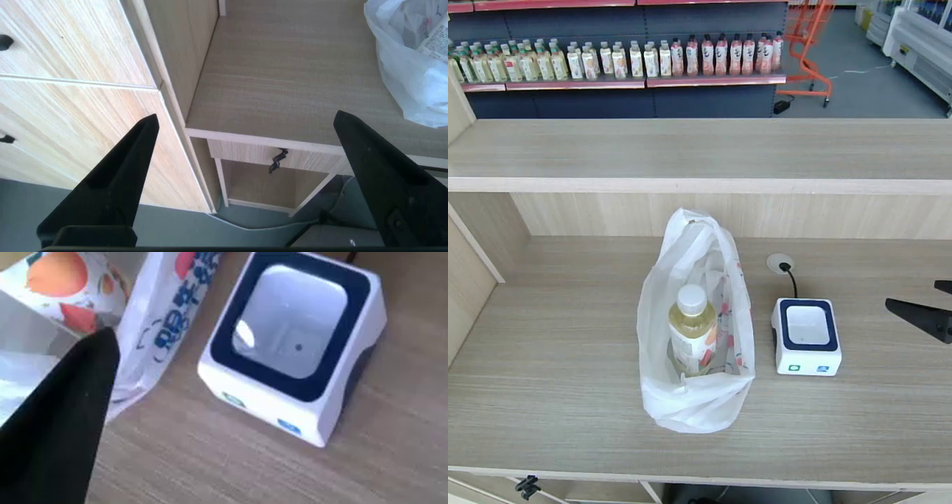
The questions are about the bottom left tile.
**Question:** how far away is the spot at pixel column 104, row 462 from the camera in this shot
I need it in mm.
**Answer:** 391 mm.

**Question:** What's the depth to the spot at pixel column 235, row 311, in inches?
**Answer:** 13.1 in.

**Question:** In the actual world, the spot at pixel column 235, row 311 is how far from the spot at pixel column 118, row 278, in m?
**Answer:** 0.128 m.

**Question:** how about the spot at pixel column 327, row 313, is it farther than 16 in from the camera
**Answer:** No.

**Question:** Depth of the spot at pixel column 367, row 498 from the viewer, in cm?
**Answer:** 32.3 cm.

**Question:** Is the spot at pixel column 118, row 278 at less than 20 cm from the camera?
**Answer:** No.

